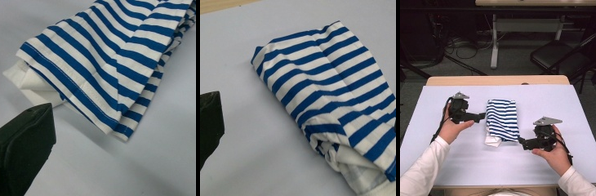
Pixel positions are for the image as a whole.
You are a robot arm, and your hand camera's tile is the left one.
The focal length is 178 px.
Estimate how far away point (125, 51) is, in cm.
19.8
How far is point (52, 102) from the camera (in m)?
0.187
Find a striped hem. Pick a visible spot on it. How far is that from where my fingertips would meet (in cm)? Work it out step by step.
Where the fingertips would meet: at (138, 108), depth ≈ 11.2 cm
Striped hem: at (115, 69), depth ≈ 19.0 cm
Ahead = object depth - fingertip depth = 19.0 - 11.2 = 7.8 cm
Right of the fingertips ≈ -1.8 cm
Down from the fingertips ≈ -3.6 cm
Straight-line distance = √(ahead² + right² + down²) = √(7.8² + (-1.8)² + (-3.6)²) = 8.8 cm
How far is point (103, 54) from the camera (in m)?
0.199
